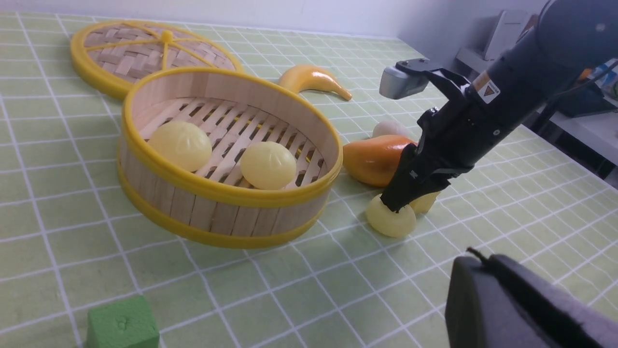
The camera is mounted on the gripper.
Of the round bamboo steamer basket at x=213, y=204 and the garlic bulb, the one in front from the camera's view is the round bamboo steamer basket.
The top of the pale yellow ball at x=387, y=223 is 35 mm above the table.
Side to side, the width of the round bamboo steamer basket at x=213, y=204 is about 195 mm.
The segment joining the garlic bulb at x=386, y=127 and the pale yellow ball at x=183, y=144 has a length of 337 mm.
